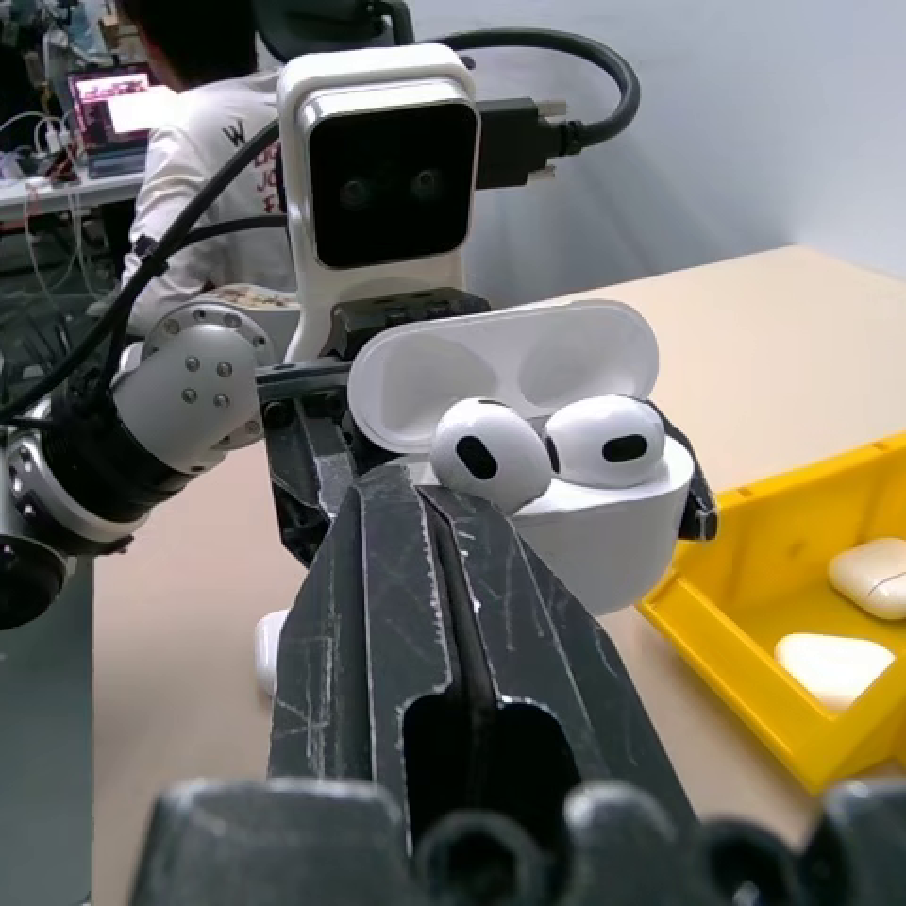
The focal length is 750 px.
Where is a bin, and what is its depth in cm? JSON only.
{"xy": [825, 718], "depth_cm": 26.8}
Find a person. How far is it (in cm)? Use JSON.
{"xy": [191, 151], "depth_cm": 95.4}
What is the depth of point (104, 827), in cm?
30.7
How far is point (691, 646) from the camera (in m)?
0.323
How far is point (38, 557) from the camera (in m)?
0.287
